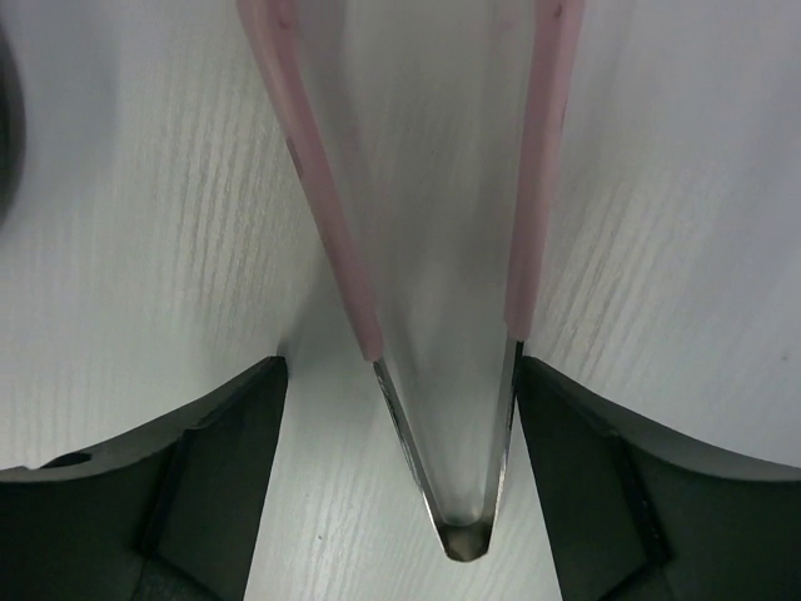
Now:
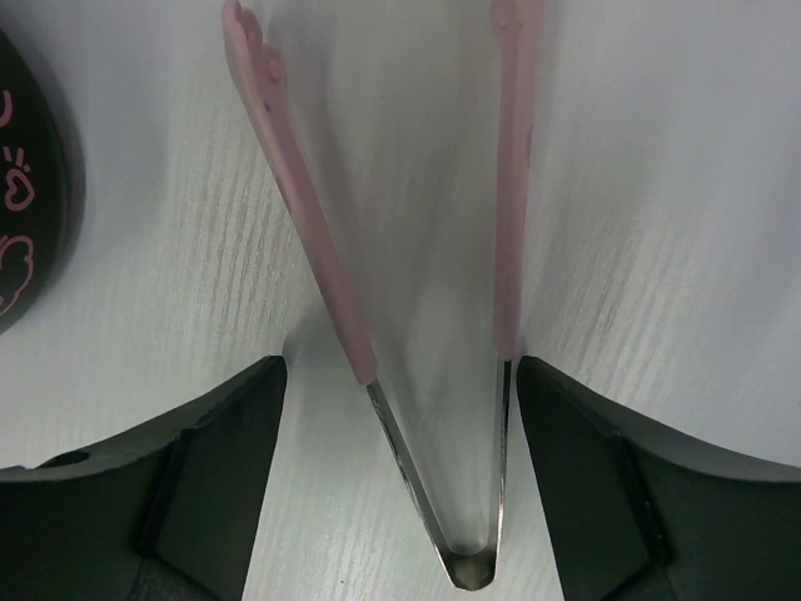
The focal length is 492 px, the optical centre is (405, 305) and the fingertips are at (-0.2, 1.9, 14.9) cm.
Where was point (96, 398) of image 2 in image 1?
[62, 370]
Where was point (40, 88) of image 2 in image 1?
out of view
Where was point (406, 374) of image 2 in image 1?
[409, 347]
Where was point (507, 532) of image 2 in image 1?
[504, 505]
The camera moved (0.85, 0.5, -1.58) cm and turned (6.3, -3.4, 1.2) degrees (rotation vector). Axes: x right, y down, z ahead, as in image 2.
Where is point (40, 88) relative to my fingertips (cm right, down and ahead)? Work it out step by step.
Match in image 1: out of view, so can't triangulate
Depth by eye: about 13.3 cm
Right of the camera: about -10.0 cm
Down from the camera: about -6.0 cm
Offset = (right, down, depth) - fingertips = (-10.0, -6.0, 13.3) - (-0.2, 1.9, 14.9) = (-9.8, -7.9, -1.6) cm
Between the fingers? no
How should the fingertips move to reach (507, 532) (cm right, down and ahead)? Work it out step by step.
Match in image 1: (504, 505)
Lens distortion: small
With the camera's turn undone = (504, 505) rotated by (-6.3, 3.4, -1.2) degrees = (546, 572)
Shift in y = 572 - 532 = 40 px
Pixels from centre = 572 - 305 = 267 px
Depth = (focal length * move down - pixels from centre * move ahead) / shift = (492 * 0.5 - 267 * (-1.58)) / 40 = (246 - (-421.86)) / 40 = 667.86 / 40 = 16.7 cm
Right of the camera = (x - centre x) * depth / focal length = (507 - 405) * 16.7 / 492 = 3.5 cm
Down from the camera = (y - centre y) * depth / focal length = (532 - 305) * 16.7 / 492 = 7.7 cm
Offset = (right, down, depth) - fingertips = (3.5, 7.7, 16.7) - (-0.2, 1.9, 14.9) = (3.7, 5.8, 1.8) cm
Between the fingers? no
